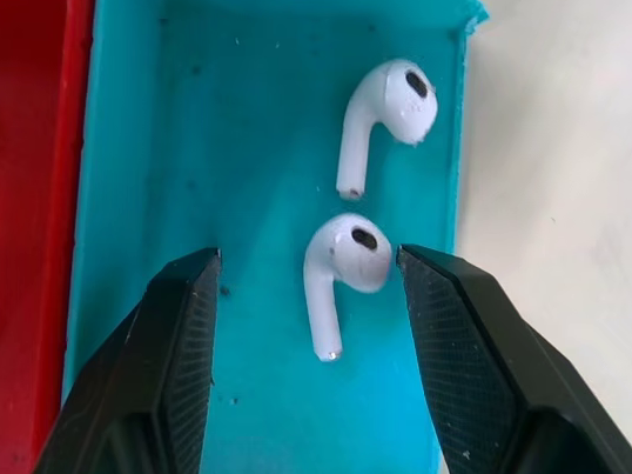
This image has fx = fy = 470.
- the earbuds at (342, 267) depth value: 0.116 m
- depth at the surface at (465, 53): 0.134 m
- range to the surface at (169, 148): 0.127 m
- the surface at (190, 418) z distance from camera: 0.070 m
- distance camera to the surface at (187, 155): 0.127 m
